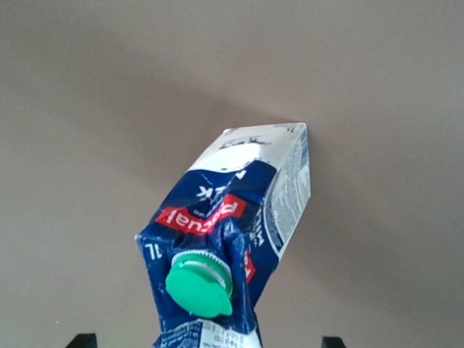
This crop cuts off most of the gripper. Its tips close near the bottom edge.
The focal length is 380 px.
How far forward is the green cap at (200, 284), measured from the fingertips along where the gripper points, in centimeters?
0.9cm

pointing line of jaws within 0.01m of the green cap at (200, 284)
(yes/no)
No

